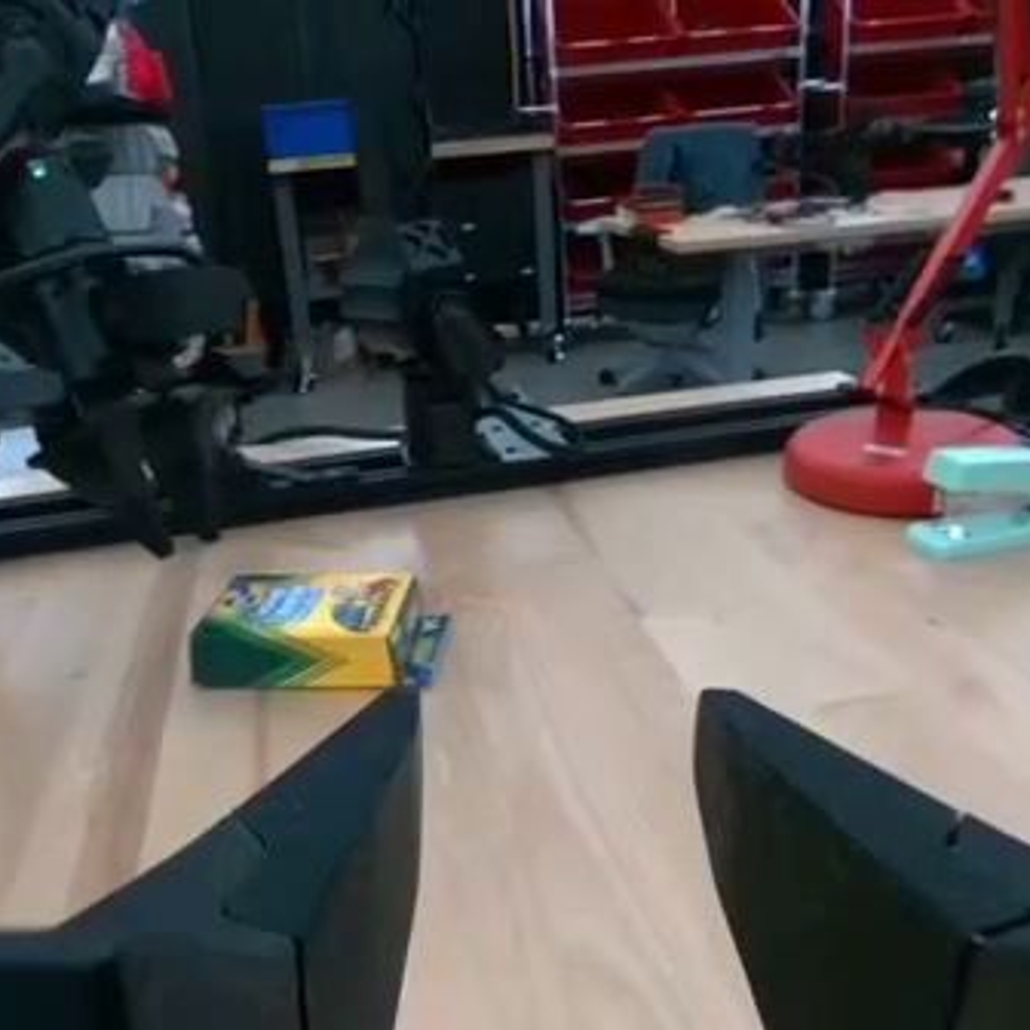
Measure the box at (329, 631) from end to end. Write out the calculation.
Real size ≈ 12.5 cm
Endpoints: (194, 631), (446, 631)
Size in pixels = 446 - 194 = 252 px
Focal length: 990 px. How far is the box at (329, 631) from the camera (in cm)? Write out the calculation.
Depth = focal length × real size / size in pixels = 990 × 12.5 / 252 = 49.1 cm
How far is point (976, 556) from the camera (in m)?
0.538
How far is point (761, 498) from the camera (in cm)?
63.8
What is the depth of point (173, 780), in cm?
41.5
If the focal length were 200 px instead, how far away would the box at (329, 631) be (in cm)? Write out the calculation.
Depth = focal length × real size / size in pixels = 200 × 12.5 / 252 = 9.9 cm
